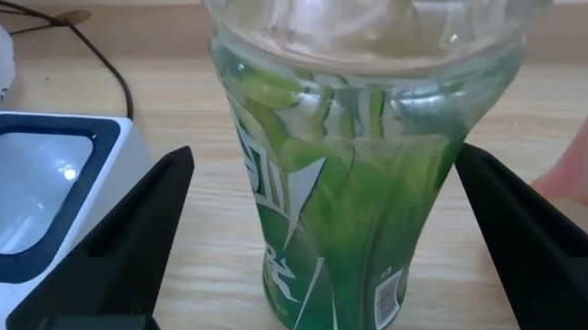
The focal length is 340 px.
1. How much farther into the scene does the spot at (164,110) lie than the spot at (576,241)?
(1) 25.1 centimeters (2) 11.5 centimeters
1
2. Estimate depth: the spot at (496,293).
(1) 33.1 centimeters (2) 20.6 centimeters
2
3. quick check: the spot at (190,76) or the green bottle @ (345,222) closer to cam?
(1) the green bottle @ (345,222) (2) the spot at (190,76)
1
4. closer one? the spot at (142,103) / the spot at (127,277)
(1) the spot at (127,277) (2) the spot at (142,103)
1
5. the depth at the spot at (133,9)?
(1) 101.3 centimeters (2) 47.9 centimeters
2
